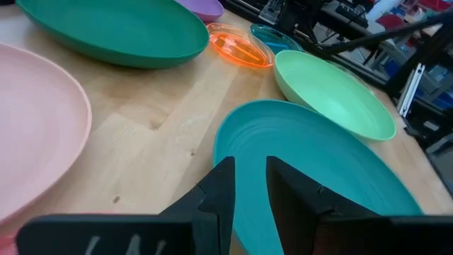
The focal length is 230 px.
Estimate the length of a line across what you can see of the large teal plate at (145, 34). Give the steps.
Physical span ≈ 21.7 cm
Edge pixels: (49, 34), (207, 34)
Span in the image = 207 - 49 = 158 px
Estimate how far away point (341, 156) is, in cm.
32.0
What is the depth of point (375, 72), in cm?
69.8
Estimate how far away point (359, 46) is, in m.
0.62
